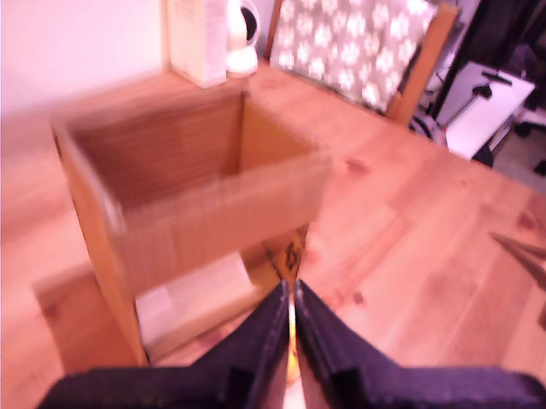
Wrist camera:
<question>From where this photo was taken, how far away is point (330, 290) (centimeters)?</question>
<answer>38.9 centimeters</answer>
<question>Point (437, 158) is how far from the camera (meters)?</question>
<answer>0.589 meters</answer>
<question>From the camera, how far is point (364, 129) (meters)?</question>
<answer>0.627 meters</answer>
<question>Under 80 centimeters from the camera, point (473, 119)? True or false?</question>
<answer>false</answer>
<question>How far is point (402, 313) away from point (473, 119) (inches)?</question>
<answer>50.4 inches</answer>
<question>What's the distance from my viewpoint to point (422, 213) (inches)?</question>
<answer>19.4 inches</answer>
